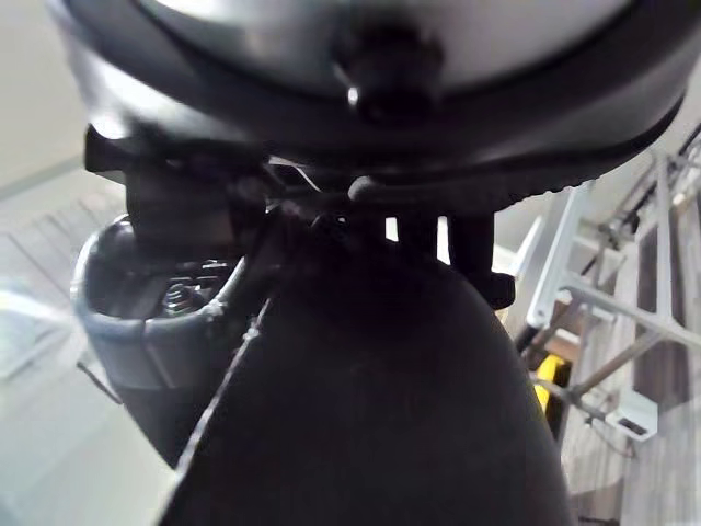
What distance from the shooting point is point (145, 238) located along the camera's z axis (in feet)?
0.200

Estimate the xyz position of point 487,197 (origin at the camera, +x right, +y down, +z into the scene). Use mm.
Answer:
(28, -15, 71)

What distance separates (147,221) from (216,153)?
1.8 centimetres

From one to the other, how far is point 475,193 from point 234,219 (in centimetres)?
4.8

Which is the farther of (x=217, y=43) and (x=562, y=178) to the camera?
(x=562, y=178)

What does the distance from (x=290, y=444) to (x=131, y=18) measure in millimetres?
63

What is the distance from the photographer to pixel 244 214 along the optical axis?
6.2 cm

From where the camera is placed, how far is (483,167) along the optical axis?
0.061 meters

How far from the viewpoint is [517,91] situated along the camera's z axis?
5.0 cm

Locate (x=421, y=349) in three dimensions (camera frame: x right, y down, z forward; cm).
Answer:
(1.2, 1.5, 6.3)

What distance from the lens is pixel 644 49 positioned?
1.83 inches

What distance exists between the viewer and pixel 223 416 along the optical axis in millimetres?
50

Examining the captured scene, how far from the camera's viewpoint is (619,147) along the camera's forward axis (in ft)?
0.204

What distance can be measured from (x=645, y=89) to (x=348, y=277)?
5.9 centimetres

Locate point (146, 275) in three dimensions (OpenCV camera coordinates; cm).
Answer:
(-3.9, 0.1, 6.2)

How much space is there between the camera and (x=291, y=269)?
0.068 metres

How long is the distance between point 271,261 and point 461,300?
42 mm

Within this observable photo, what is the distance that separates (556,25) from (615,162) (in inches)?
1.41

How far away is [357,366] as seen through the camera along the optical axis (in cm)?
5.7
